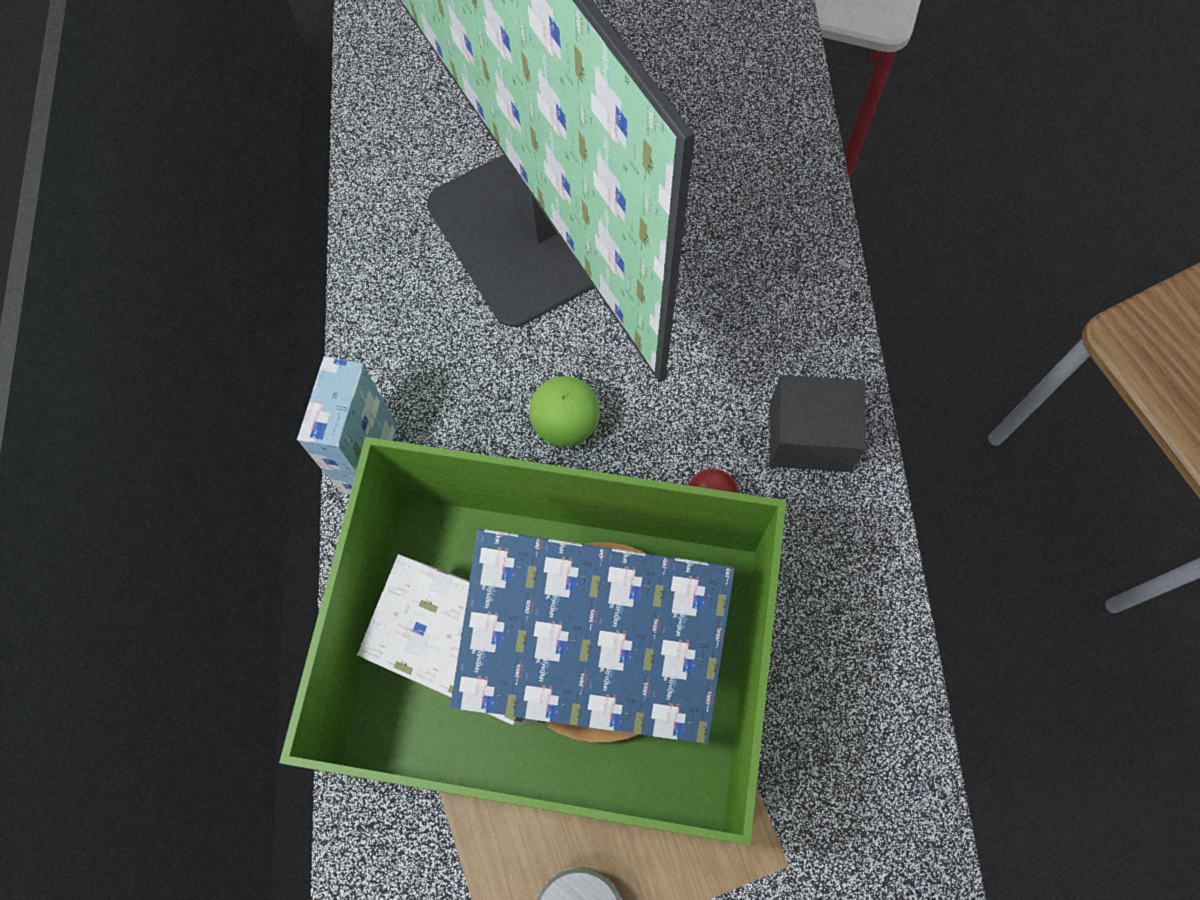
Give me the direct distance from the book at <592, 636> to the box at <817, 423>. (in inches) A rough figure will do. 14 inches
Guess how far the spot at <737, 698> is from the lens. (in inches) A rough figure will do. 40 inches
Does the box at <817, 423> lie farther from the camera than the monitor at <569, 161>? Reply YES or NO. YES
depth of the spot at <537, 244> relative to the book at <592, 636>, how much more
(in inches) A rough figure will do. 12 inches
